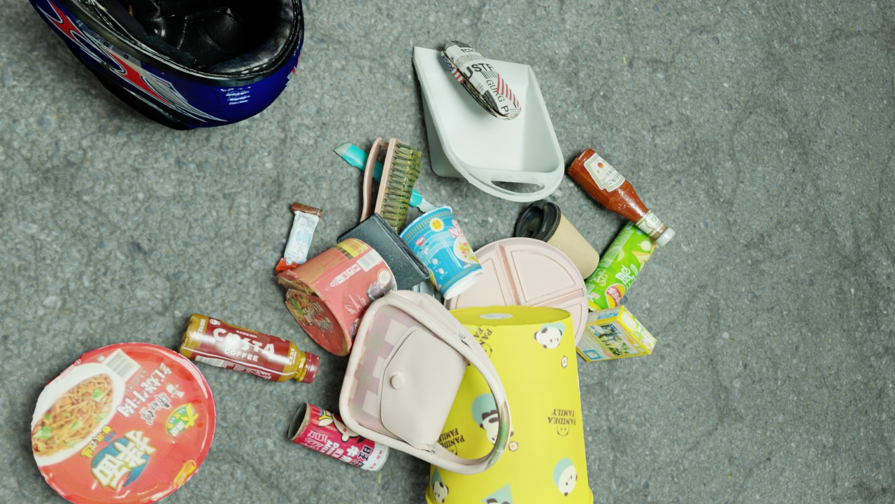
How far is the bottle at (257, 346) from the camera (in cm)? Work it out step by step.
Opposite edges: (183, 333), (316, 371)
Physical size across the view ≈ 18.1 cm
Size in pixels = √((316 − 183)² + (371 − 333)²) = 138 px
Focal length ≈ 640 px
Depth = focal length × physical size ÷ size in pixels = 640 × 18.1 ÷ 138 = 83.9 cm
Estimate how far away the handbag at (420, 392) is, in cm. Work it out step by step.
Opposite edges: (348, 358), (511, 424)
Physical size across the view ≈ 21.7 cm
Size in pixels = √((511 − 348)² + (424 − 358)²) = 176 px
Depth = focal length × physical size ÷ size in pixels = 640 × 21.7 ÷ 176 = 78.9 cm
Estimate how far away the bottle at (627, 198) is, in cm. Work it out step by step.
Opposite edges: (576, 157), (668, 241)
Physical size across the view ≈ 21.0 cm
Size in pixels = √((668 − 576)² + (241 − 157)²) = 125 px
Depth = focal length × physical size ÷ size in pixels = 640 × 21.0 ÷ 125 = 107.5 cm
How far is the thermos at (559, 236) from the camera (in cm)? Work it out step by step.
Opposite edges: (519, 214), (598, 262)
Physical size across the view ≈ 15.1 cm
Size in pixels = √((598 − 519)² + (262 − 214)²) = 92 px
Depth = focal length × physical size ÷ size in pixels = 640 × 15.1 ÷ 92 = 105.0 cm
